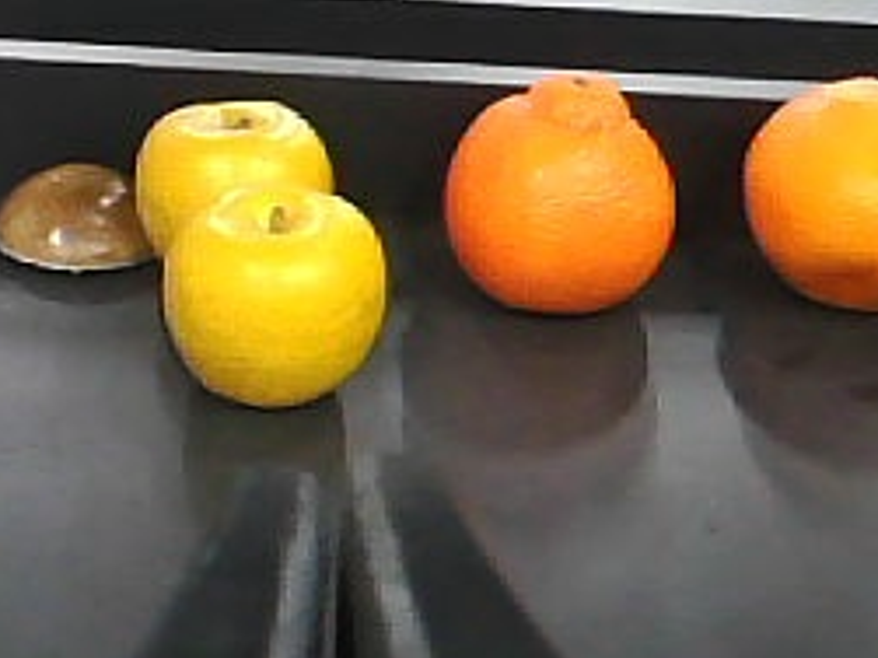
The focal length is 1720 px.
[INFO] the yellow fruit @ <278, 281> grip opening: 3.2 in.
